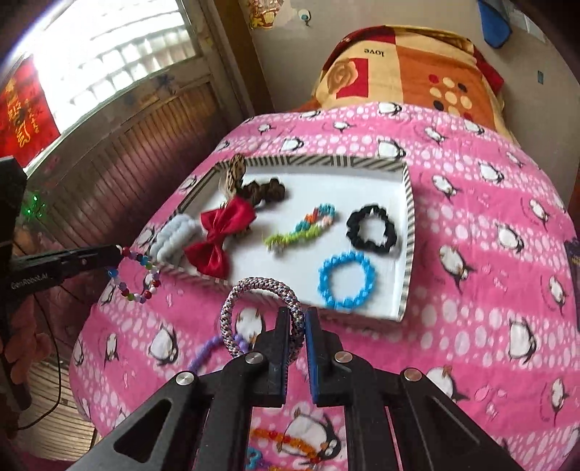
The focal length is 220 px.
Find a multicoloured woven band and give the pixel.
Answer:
(301, 226)

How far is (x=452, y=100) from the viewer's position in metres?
0.318

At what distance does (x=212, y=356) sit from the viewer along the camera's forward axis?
0.662 ft

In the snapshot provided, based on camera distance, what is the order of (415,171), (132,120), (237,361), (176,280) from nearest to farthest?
(237,361)
(176,280)
(415,171)
(132,120)

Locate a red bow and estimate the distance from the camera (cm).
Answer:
(221, 236), 26.7 cm

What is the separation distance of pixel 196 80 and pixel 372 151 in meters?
0.556

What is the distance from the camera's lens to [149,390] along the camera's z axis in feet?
0.611

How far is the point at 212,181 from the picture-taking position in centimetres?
37.3

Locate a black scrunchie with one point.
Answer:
(372,230)

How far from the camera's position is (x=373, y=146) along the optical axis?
1.122 ft

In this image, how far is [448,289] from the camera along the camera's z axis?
0.186 metres

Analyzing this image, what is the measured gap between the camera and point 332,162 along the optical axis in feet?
1.007

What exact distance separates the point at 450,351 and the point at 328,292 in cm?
13.3

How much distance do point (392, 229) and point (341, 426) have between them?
0.203 metres

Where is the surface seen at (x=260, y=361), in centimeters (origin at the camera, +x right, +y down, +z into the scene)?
(-1.1, 3.8, 7.5)

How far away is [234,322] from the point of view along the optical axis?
221 mm

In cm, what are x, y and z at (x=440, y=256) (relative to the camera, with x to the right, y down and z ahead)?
(16.6, 0.0, 20.9)

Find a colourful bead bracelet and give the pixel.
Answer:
(140, 277)

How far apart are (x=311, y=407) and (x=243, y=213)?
22.5cm

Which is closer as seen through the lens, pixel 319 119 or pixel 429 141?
pixel 429 141

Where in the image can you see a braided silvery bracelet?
(254, 290)

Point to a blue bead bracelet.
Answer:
[346, 279]

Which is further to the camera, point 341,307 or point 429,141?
point 429,141
